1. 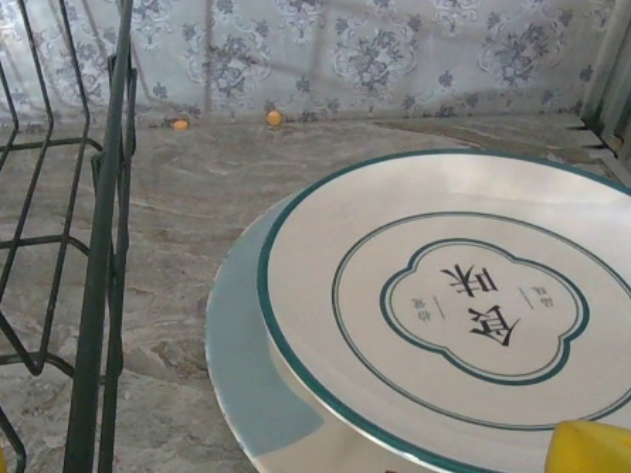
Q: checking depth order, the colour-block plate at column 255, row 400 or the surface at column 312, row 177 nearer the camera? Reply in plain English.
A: Pretty sure it's the colour-block plate at column 255, row 400.
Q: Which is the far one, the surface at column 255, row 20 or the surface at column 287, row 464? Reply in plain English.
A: I think the surface at column 255, row 20.
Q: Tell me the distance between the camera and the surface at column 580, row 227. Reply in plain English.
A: The depth is 287 millimeters.
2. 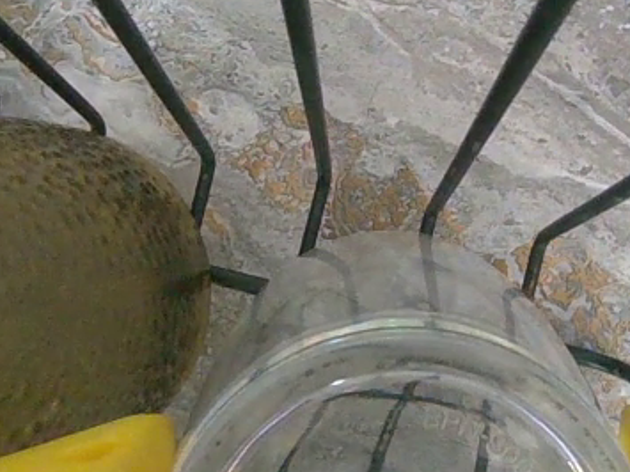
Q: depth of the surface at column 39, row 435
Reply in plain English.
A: The camera is 98 millimeters from the surface at column 39, row 435.
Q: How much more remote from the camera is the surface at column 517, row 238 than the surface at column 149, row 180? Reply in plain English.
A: By about 37 millimeters.
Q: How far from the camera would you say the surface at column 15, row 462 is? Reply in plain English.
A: The camera is 82 millimeters from the surface at column 15, row 462.
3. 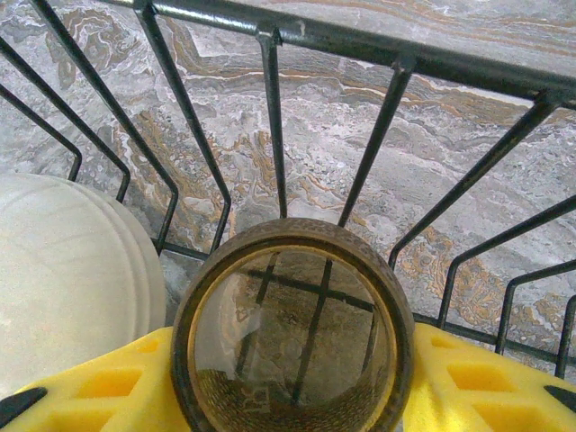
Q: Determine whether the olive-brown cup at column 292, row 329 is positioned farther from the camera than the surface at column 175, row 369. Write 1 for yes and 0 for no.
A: 1
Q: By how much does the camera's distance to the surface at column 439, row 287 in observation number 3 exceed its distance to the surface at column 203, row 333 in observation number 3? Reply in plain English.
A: 83 millimeters more distance.
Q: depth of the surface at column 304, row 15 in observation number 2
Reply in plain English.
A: I'd say 75 millimeters.
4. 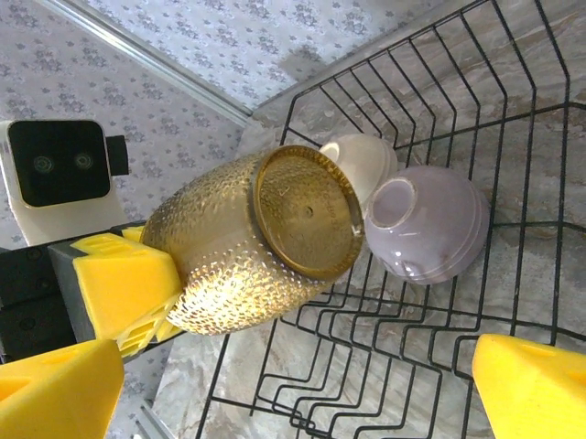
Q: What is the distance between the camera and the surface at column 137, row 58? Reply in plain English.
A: It's roughly 805 millimeters from the lens.
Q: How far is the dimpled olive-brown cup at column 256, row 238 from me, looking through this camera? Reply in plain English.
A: About 106 millimeters from the camera.
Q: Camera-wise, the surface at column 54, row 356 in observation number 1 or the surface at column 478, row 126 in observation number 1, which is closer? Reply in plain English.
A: The nearer one is the surface at column 54, row 356 in observation number 1.
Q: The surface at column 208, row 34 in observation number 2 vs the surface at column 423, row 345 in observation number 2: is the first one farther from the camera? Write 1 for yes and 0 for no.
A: 1
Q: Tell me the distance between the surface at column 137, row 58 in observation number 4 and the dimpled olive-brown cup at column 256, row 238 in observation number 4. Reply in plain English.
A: 864 millimeters
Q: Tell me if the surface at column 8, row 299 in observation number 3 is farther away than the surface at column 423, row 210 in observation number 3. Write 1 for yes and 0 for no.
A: 0
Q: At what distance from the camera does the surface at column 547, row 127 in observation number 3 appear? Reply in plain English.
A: I'd estimate 176 millimeters.
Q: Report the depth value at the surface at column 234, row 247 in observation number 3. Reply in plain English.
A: 78 millimeters, roughly.
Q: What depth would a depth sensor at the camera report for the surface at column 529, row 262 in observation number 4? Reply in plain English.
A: About 297 millimeters.
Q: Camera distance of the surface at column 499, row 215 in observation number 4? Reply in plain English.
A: Its depth is about 332 millimeters.
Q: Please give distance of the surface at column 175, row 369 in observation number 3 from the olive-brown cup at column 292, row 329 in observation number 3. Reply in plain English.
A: I get 98 millimeters.
